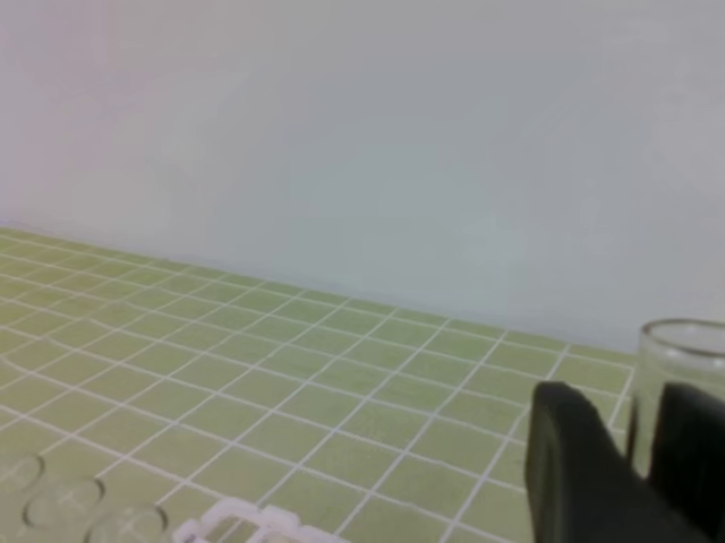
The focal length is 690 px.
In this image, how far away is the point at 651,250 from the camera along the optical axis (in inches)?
18.64

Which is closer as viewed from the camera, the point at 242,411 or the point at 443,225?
the point at 242,411

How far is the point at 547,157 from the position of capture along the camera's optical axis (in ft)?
1.610

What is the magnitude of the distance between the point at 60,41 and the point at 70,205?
182 mm

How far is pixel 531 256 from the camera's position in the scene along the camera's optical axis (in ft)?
1.714

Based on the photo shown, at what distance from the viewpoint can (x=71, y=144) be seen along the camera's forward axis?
2.508ft

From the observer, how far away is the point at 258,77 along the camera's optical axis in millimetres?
595

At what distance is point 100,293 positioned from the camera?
0.652 meters

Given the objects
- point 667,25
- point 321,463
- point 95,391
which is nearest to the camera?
point 321,463

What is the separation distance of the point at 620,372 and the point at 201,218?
420 millimetres

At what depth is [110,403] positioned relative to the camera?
1.522ft

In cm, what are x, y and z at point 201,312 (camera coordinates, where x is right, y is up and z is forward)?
(-13.0, -1.9, 60.0)

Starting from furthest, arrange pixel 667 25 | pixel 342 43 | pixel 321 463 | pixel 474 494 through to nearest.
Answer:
pixel 342 43 > pixel 667 25 > pixel 321 463 > pixel 474 494

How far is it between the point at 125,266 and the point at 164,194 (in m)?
0.087

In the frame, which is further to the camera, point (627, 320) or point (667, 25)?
point (627, 320)

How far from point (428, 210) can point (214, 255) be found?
250 millimetres

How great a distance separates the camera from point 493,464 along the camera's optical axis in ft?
1.269

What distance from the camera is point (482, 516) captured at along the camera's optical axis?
0.348 m

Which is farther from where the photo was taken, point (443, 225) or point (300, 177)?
point (300, 177)

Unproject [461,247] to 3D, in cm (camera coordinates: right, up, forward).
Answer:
(8.9, 3.5, 55.1)

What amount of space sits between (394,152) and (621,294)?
20.3cm

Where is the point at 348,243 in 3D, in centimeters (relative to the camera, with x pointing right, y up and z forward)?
(-0.2, 4.2, 60.8)

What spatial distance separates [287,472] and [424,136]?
28.1 centimetres
